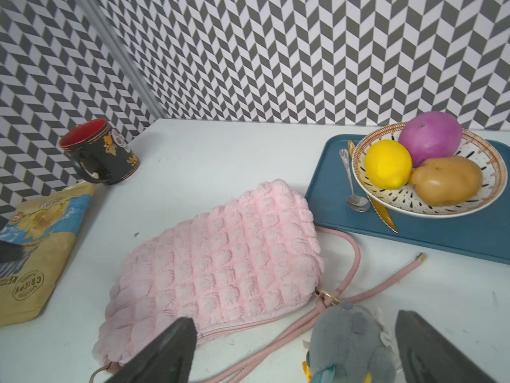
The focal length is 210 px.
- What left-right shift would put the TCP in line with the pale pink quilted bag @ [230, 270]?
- left: 5.9 cm
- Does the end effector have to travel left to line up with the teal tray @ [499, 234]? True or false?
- false
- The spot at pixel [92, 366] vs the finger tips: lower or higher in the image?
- lower
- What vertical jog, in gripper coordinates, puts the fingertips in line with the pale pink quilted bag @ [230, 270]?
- down: 10.4 cm
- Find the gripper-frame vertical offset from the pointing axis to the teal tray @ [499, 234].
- down: 7.3 cm
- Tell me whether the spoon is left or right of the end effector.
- right
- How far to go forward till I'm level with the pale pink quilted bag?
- 13.4 cm
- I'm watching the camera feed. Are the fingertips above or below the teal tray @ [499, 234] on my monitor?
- below
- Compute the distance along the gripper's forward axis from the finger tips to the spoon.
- 22.7 cm
